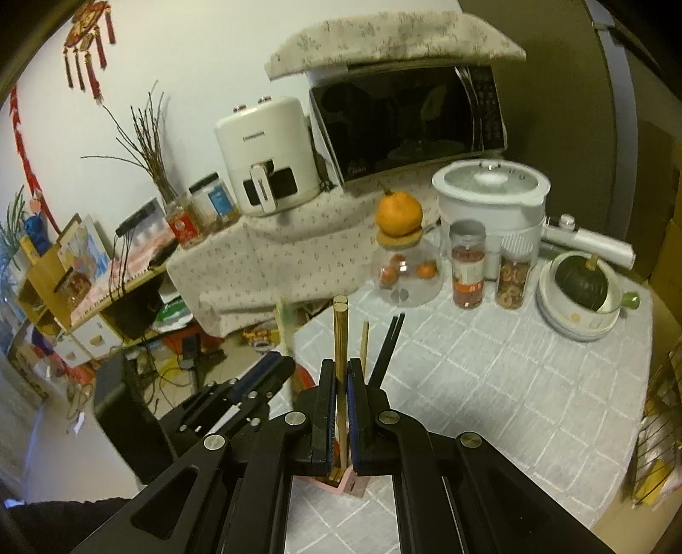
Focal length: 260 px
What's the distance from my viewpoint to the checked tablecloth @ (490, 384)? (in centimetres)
31.6 cm
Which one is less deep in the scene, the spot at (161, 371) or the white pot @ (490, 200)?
the white pot @ (490, 200)
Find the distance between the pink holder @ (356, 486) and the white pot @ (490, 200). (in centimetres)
43.0 cm
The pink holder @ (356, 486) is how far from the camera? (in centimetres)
24.4 cm
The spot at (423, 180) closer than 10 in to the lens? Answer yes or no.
no
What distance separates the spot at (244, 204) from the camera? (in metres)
0.620 m
